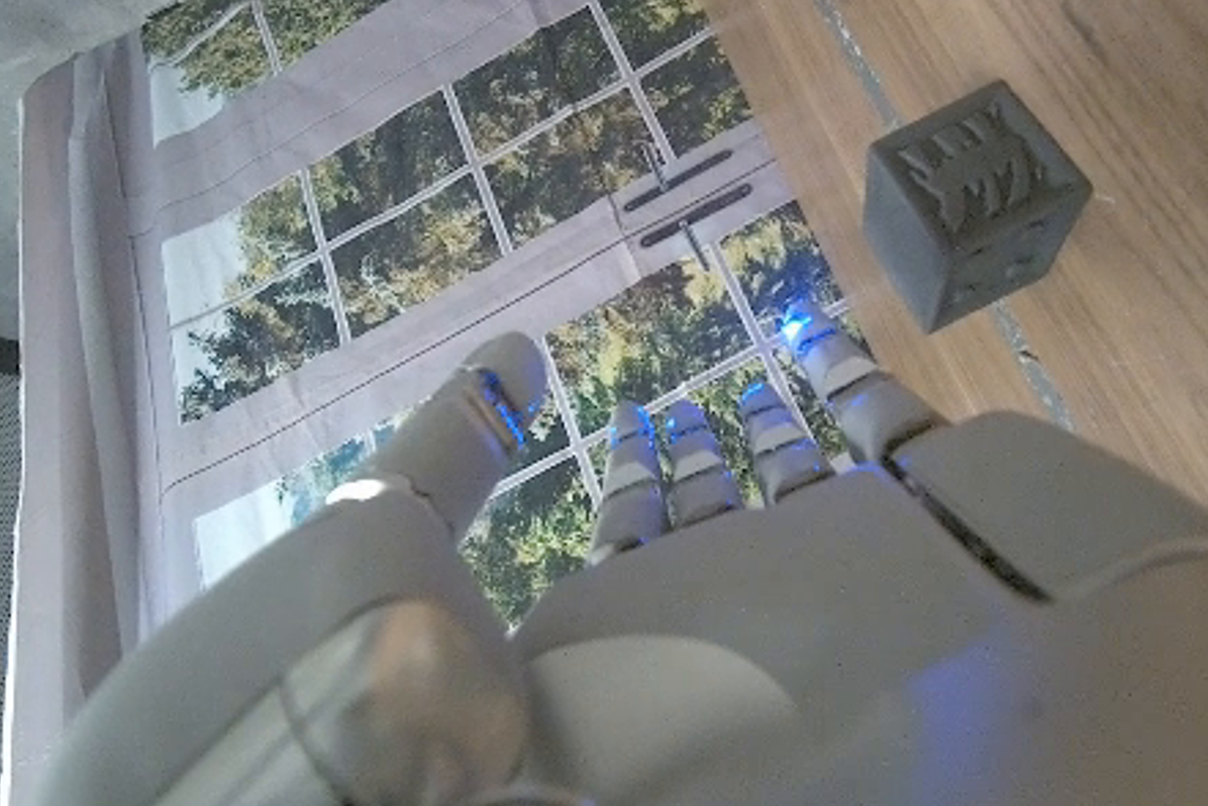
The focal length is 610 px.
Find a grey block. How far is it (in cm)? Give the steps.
Position in the image: (973, 198)
Opposite edges: (929, 115), (1016, 289)
Size in pixels = √((1016 - 929)² + (289 - 115)²) = 195 px
Physical size ≈ 7.0 cm
Depth = focal length · physical size / size in pixels = 610 · 7.0 / 195 = 21.9 cm
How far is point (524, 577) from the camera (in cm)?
55.2
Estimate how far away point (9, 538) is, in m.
1.150
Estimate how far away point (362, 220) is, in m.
0.690
